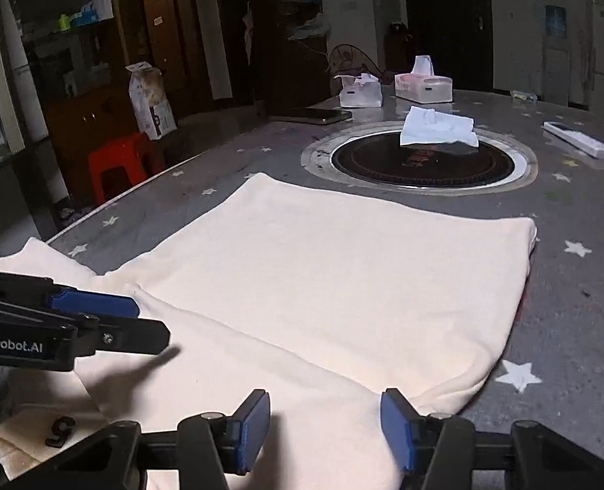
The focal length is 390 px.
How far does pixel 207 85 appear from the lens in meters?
4.88

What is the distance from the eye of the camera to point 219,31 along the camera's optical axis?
446.8cm

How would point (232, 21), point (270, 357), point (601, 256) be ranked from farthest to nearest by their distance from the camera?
point (232, 21) → point (601, 256) → point (270, 357)

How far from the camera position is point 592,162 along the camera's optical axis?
0.44 meters

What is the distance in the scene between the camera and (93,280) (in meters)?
0.29

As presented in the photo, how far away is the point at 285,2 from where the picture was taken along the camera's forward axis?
3438 millimetres

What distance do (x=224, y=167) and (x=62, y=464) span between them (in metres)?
0.50

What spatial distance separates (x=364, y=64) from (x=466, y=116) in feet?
12.07

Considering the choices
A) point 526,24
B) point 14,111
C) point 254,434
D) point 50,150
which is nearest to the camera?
point 254,434

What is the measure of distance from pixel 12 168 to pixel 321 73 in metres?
3.35

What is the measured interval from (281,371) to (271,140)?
0.50m

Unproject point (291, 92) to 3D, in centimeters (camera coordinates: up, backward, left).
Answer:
(157.8, -385.0, 12.2)

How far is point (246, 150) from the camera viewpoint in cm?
59.3

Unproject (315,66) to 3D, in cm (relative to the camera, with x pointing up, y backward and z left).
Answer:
(196.0, -399.3, -12.5)

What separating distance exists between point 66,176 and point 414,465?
2.25 meters

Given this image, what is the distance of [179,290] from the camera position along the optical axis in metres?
0.27

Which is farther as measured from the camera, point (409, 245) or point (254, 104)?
point (254, 104)

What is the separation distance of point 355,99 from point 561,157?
0.44 metres

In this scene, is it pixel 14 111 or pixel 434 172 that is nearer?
pixel 434 172

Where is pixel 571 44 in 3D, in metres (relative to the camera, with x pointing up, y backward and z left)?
(2.423, -3.247, -2.931)

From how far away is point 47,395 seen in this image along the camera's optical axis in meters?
0.18

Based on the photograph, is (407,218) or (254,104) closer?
(407,218)

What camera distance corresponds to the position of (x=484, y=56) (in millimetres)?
3973
